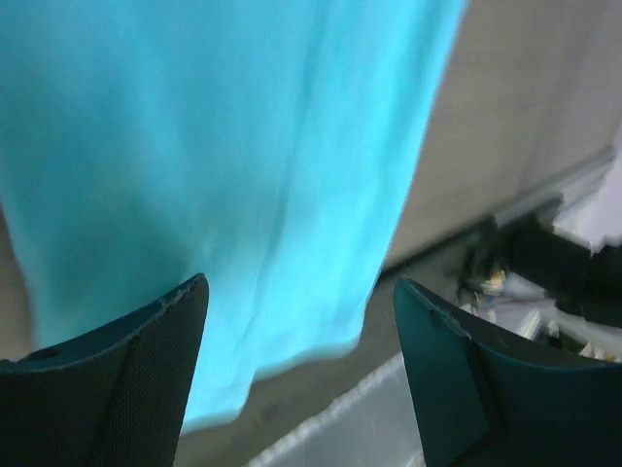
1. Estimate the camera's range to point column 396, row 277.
Its depth is about 280 mm.
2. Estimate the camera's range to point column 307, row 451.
Its depth is about 320 mm.
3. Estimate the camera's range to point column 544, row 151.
Its depth is about 365 mm.
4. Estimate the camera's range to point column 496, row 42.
Its depth is about 224 mm.
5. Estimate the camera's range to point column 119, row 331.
Its depth is about 88 mm.
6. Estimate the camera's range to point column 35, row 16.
Its depth is about 90 mm.
